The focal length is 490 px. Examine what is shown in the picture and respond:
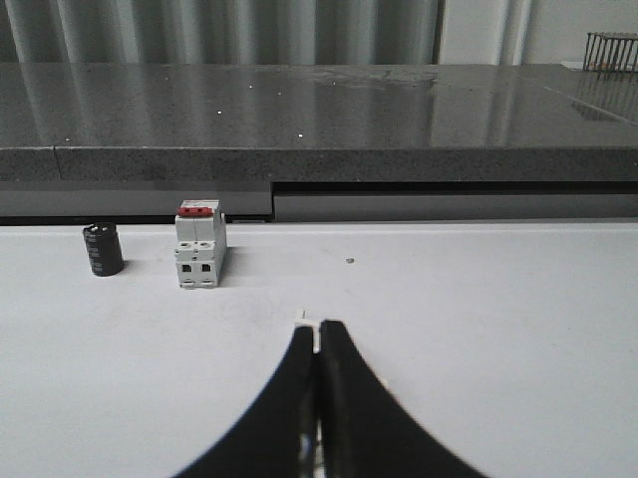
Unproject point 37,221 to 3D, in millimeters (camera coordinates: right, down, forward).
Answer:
(-327, -7, 582)

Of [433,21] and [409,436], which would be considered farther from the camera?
[433,21]

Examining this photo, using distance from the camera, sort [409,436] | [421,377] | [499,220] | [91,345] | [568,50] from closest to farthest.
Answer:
[409,436]
[421,377]
[91,345]
[499,220]
[568,50]

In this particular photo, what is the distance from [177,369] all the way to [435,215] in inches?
14.30

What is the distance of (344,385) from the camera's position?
8.4cm

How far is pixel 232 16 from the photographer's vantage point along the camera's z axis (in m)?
1.043

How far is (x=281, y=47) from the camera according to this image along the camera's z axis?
108.1 cm

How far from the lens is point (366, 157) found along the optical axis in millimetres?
539

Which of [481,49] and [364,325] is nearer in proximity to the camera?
[364,325]

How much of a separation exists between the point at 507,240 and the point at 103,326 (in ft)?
1.392

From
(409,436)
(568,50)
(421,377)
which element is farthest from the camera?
(568,50)

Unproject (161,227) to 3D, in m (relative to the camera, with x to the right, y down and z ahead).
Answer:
(-0.179, 0.000, 0.572)

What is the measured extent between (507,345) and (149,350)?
0.284m

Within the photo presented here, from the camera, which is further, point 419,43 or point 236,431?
point 419,43

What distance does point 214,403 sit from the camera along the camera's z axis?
337 millimetres

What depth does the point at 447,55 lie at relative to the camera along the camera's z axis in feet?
3.565

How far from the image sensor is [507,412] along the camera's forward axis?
0.333m

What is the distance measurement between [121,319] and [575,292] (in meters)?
0.412

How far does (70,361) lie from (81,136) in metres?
0.285

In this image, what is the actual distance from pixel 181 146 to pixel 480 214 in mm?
361

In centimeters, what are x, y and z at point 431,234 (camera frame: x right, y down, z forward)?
(13.3, 0.8, 56.6)

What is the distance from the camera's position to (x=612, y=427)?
32.3 centimetres

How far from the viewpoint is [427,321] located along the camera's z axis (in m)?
0.421
